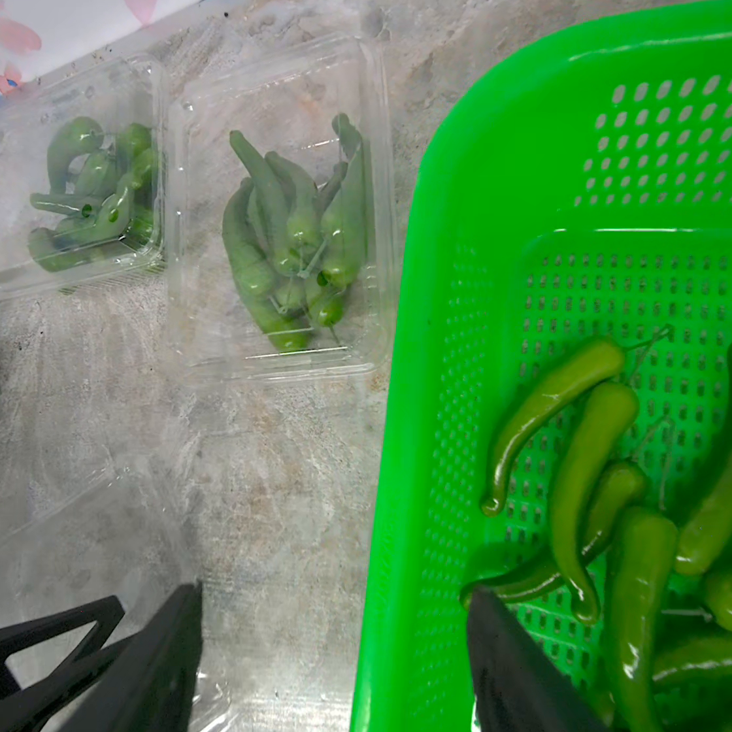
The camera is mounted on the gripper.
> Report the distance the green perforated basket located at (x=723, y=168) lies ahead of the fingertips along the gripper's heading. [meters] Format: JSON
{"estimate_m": 0.14}
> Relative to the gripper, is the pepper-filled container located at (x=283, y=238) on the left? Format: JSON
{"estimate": true}
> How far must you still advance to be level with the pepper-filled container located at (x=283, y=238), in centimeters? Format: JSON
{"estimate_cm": 19}
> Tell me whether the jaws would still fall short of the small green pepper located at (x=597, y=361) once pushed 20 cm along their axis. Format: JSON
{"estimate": false}
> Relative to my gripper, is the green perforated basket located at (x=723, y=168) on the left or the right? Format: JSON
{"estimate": "right"}
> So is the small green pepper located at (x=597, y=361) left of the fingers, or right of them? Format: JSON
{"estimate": "right"}
